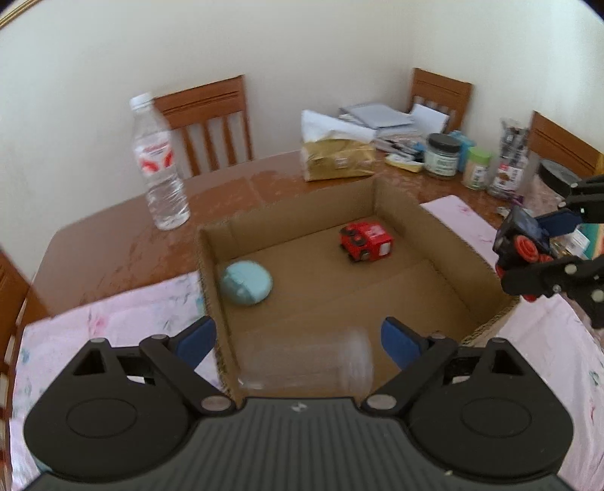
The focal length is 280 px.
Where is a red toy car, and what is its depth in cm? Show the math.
Pixel: (365, 241)
Endpoints: (340, 242), (392, 240)
Size in the image = √((392 - 340)² + (242 - 240)²) = 52 px
Actual size ≈ 6.2 cm
Distance from the camera = focal length × actual size / size in the image = 280 × 6.2 / 52 = 33.4 cm
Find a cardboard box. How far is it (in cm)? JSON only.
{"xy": [433, 282], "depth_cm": 28.9}
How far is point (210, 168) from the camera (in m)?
1.122
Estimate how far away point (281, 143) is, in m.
1.262
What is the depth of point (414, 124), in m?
1.089
